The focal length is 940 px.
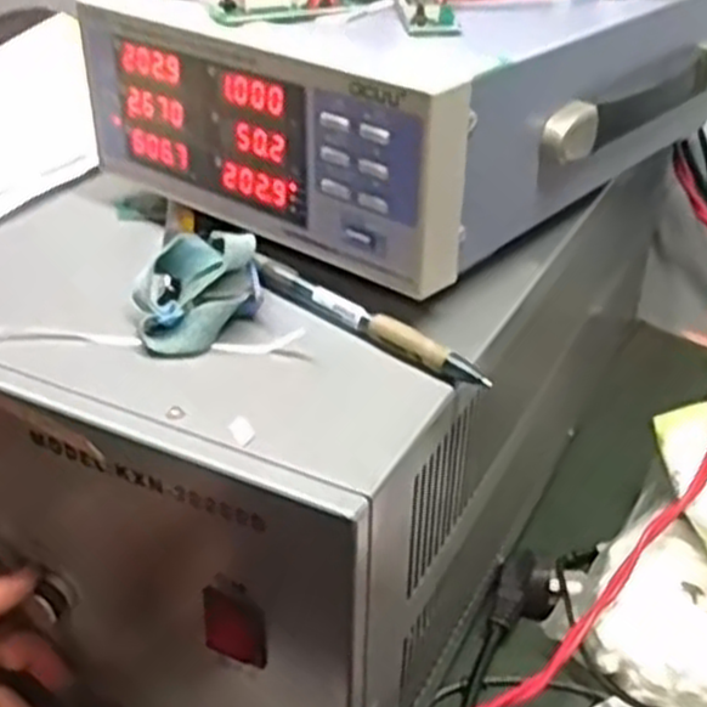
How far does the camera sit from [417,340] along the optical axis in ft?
1.224

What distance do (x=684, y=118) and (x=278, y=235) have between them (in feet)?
0.844

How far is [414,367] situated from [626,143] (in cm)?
19.1

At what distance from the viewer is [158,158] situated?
468 millimetres

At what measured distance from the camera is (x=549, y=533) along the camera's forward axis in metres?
0.601

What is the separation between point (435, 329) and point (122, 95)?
0.197 m

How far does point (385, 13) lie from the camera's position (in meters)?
0.432

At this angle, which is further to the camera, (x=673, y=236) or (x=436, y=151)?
(x=673, y=236)

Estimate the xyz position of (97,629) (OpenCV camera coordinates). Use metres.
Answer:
(-0.122, 0.132, 0.448)

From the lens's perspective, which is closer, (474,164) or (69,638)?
(474,164)

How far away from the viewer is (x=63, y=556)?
44.1 centimetres

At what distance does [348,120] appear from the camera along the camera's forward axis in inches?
14.59

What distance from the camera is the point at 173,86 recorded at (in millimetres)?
439

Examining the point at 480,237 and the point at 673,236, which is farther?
the point at 673,236

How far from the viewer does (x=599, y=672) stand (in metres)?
0.491

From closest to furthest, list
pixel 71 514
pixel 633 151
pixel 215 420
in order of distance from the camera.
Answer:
pixel 215 420 → pixel 71 514 → pixel 633 151

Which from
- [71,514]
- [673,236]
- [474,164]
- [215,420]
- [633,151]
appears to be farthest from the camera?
[673,236]

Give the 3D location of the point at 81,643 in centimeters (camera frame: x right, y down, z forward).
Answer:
(-12.9, 13.8, 44.6)

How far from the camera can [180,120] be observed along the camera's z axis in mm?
447

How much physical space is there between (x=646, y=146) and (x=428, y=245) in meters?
0.201

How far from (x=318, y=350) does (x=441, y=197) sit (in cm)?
7.8

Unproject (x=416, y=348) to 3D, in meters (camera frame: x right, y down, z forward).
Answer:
(0.025, -0.002, 0.373)

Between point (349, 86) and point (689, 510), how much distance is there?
1.016 feet
